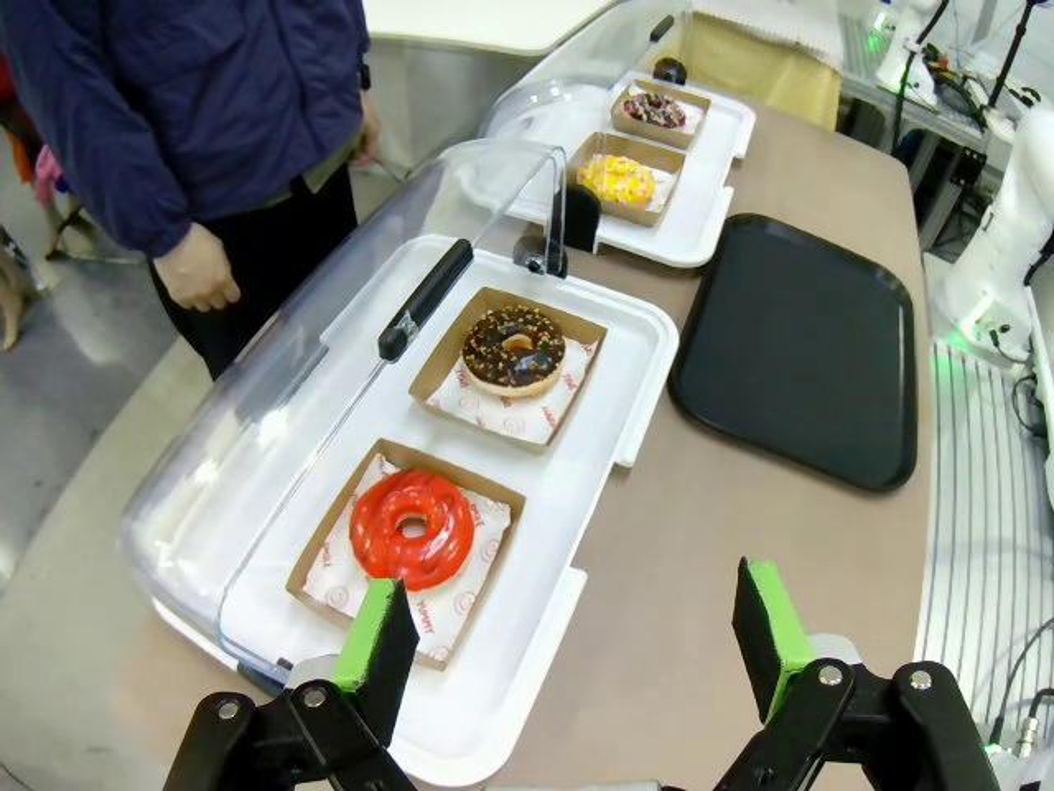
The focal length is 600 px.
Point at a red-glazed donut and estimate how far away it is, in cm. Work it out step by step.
Location: (430, 559)
Edges: (355, 507), (469, 549)
Size in pixels = √((469 − 355)² + (549 − 507)²) = 121 px
True size ≈ 9.2 cm
Depth = focal length × true size / size in pixels = 600 × 9.2 / 121 = 45.6 cm
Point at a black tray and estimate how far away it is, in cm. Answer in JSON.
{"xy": [796, 358], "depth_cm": 57.7}
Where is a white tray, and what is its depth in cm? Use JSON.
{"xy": [682, 239], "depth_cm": 66.7}
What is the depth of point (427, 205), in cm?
43.0
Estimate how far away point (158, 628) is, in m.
0.40
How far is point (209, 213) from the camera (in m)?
0.62
